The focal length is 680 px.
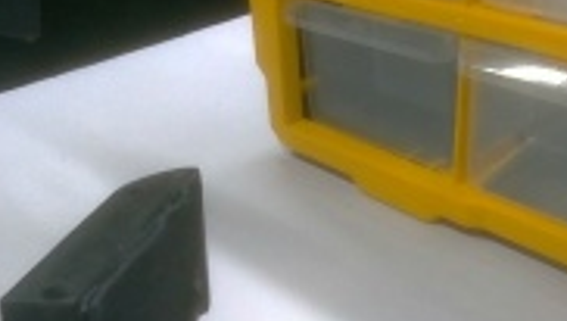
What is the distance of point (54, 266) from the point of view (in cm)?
7.5

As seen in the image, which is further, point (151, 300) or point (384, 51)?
point (384, 51)

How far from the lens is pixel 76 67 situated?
0.605 meters

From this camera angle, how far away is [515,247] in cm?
33.5

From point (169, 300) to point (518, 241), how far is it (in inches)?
10.73

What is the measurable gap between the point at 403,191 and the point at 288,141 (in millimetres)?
91

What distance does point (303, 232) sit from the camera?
36.6 centimetres

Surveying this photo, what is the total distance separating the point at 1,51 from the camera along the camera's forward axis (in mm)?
564

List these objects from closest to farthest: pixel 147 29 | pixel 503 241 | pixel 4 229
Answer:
pixel 503 241, pixel 4 229, pixel 147 29

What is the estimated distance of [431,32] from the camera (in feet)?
1.047

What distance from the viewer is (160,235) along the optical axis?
0.082 meters

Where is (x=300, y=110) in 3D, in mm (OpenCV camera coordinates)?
(12, -31, 423)

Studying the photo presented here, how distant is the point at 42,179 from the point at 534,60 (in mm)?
301

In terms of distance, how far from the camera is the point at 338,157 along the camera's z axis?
396mm

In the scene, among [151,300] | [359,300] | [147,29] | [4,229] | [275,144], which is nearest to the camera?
[151,300]

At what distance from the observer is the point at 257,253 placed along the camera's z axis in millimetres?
353

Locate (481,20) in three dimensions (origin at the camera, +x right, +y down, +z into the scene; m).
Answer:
(0.089, -0.063, 0.296)

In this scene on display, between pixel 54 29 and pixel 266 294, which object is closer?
pixel 266 294

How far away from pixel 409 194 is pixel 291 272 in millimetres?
78

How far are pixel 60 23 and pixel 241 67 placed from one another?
15.1 centimetres

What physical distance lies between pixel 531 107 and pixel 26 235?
27.1 cm

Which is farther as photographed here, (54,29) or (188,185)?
(54,29)

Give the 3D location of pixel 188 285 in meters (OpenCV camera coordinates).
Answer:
(-0.012, 0.016, 0.091)
